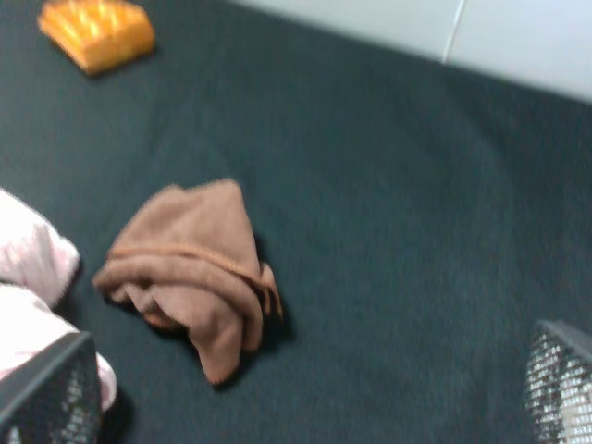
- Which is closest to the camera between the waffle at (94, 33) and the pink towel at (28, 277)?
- Going with the pink towel.
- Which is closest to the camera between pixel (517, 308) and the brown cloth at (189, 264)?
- Going with the brown cloth at (189, 264).
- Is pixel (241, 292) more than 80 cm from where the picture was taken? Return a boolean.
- false
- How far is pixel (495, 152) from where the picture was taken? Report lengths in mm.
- Depth: 547 mm.
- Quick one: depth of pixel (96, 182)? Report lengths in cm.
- Around 48.3 cm.
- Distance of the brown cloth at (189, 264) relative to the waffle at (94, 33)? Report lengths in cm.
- ~30.7 cm
